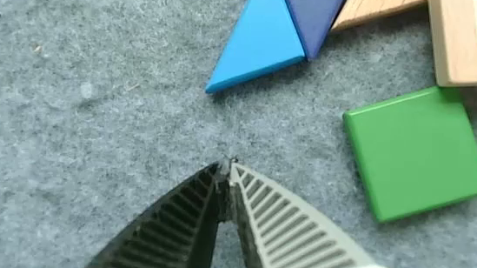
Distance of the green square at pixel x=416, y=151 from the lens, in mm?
roughly 118 millimetres
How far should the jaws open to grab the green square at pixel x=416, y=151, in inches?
roughly 1.4 inches
